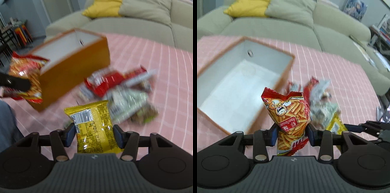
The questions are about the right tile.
Operator: I need to know which of the point at 386,75 and the beige sofa @ 293,26 is farther from the camera.
Robot: The point at 386,75
Operator: Say which is more distant from the camera: the point at 320,125 or the point at 349,98.
Robot: The point at 349,98
Operator: Estimate the distance that separates the beige sofa @ 293,26 and the point at 271,53.
Robot: Roughly 54.7 centimetres
Operator: Out of the point at 364,40 and the point at 271,53, which is closer in?
Robot: The point at 271,53
Operator: Would you say the point at 363,136 sits under 20 centimetres away from the camera? (Y/N)
Robot: N
Operator: How far off is the point at 307,79 from whoever took this picture?
Robot: Roughly 46.5 centimetres
Operator: Calculate the distance from the point at 386,75 to the point at 363,136.
Robot: Roughly 98.7 centimetres
Operator: How much distance lies between the point at 307,79 and the point at 349,98, point to point?
Robot: Roughly 22.5 centimetres
